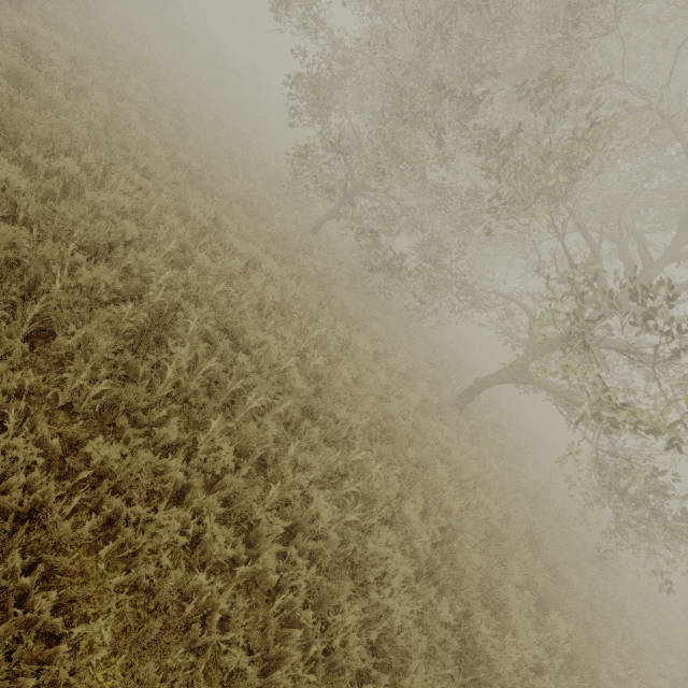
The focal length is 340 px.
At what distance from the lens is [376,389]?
27.0 ft

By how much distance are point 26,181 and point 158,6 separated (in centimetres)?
2924

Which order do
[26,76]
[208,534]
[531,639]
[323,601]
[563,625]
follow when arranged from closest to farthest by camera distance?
[208,534] < [323,601] < [531,639] < [563,625] < [26,76]

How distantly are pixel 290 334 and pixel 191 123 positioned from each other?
32.3 ft

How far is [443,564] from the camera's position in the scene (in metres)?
5.82

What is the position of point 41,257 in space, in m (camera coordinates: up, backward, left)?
(1.04, -4.14, 3.64)

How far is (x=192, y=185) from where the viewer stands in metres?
9.29

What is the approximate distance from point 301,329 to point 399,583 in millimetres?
5069

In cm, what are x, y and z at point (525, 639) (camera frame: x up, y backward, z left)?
(-446, -520, -274)

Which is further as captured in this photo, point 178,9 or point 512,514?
point 178,9

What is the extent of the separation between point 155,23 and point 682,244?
101ft

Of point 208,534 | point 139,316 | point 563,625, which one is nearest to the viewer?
point 208,534

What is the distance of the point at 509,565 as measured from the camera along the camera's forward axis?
6879 millimetres

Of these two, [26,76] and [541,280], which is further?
[541,280]

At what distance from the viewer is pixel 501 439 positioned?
11297 millimetres

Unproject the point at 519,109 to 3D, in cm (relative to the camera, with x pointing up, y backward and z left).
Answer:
(686, -1005, -513)

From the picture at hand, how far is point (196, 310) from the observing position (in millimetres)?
5414

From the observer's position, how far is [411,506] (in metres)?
5.76

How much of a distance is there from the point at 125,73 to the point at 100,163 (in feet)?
23.3

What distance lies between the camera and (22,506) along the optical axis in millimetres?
2930

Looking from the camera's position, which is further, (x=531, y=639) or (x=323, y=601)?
(x=531, y=639)

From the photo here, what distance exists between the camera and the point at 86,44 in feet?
36.4

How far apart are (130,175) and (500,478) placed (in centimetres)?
1210
